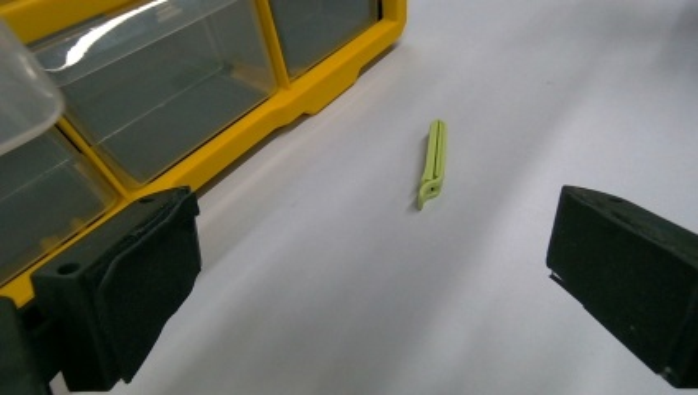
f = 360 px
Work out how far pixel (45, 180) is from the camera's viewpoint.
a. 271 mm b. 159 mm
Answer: b
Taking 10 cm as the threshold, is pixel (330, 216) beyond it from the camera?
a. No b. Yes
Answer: b
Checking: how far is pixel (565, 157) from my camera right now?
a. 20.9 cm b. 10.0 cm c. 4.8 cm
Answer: a
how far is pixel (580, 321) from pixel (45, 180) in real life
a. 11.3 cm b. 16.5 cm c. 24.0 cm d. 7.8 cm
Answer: c
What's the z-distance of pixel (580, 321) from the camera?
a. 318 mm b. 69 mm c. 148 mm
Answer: c
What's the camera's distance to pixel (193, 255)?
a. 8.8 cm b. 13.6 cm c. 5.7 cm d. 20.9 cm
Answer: a
